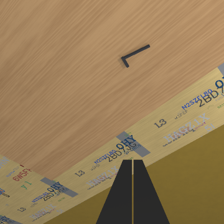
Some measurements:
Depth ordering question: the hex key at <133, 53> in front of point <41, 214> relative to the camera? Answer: yes
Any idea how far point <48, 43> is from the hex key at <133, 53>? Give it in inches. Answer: Straight line: 4.5 inches.
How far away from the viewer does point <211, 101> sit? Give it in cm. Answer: Its depth is about 37.0 centimetres.
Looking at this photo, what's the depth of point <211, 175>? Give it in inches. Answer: It's 77.1 inches away.
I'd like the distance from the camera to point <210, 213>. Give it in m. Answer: Roughly 2.349 metres.
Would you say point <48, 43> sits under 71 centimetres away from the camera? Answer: yes
